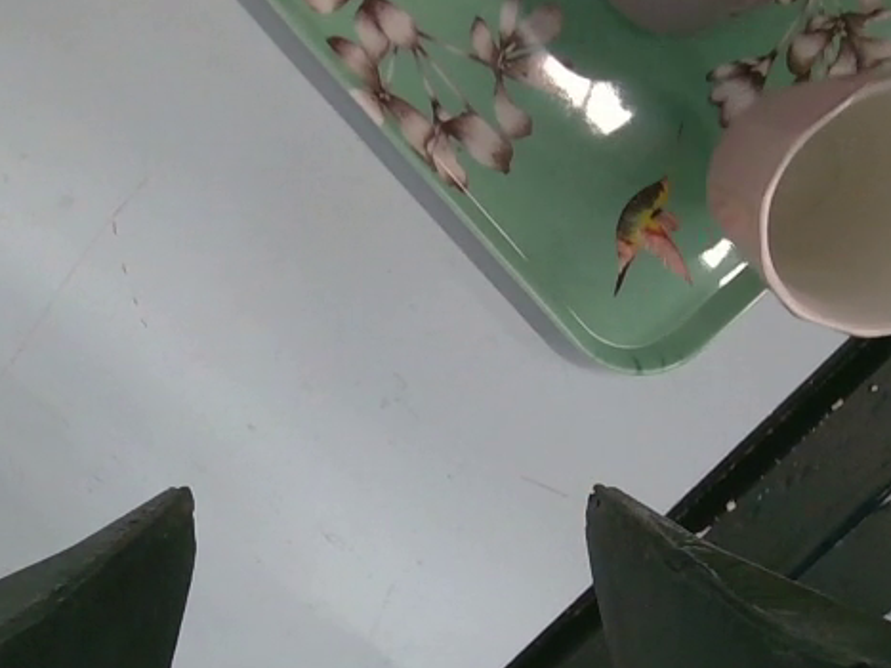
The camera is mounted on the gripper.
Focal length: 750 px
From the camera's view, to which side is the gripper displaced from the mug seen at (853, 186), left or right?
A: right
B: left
B
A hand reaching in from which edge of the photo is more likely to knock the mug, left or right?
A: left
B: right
B
